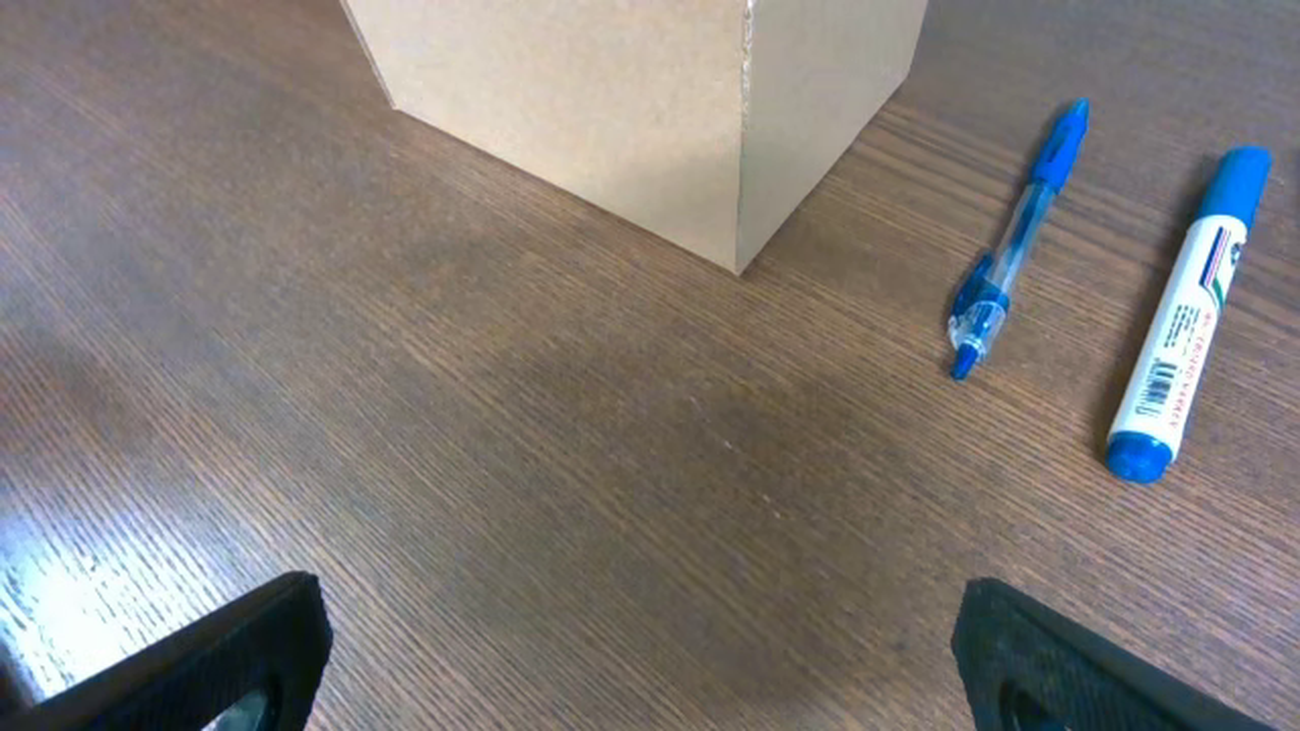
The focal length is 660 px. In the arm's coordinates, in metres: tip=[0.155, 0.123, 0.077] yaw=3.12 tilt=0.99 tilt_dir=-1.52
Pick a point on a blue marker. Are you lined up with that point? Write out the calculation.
Blue marker: at (1148, 425)
Going straight down, the gripper lands at: (678, 680)
Gap right in the image ≈ 0.131 m
Gap up in the image ≈ 0.061 m
Image right, in the arm's axes = (cos(yaw), sin(yaw)) = (cos(3.12), sin(3.12)) = (-1.000, 0.022)
Image up, in the arm's axes = (-sin(yaw), cos(yaw)) = (-0.022, -1.000)
Move = gap right × image right + gap up × image up = 0.131 × (-1.000, 0.022) + 0.061 × (-0.022, -1.000) = (-0.132, -0.058) m
Target = tip + move = (0.155, 0.123) + (-0.132, -0.058) = (0.023, 0.065) m
Distance to move = √((-0.132)² + (-0.058)²) = 0.144 m
Lined up (within 0.02 m)? 0.144 ≥ 0.02, so no
